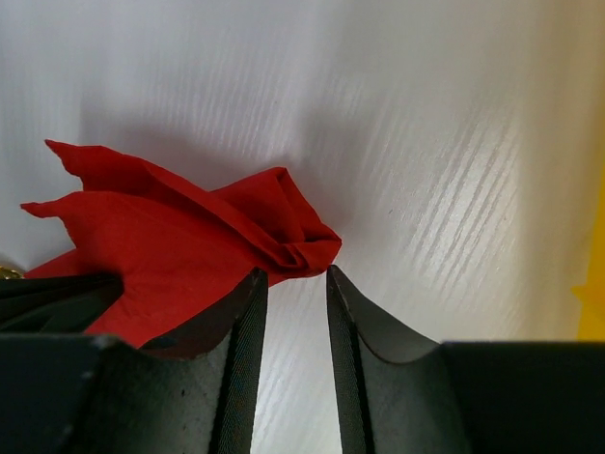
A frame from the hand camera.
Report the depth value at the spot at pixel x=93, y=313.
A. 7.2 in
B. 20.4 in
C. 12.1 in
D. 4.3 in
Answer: A
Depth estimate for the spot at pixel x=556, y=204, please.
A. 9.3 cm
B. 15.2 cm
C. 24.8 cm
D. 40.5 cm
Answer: B
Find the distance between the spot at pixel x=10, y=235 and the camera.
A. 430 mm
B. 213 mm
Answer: B
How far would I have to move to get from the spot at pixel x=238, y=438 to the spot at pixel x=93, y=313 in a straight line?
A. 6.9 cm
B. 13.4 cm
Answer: B
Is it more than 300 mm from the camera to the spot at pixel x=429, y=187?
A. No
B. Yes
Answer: A
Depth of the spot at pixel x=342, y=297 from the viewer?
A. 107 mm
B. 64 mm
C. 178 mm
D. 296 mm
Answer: A
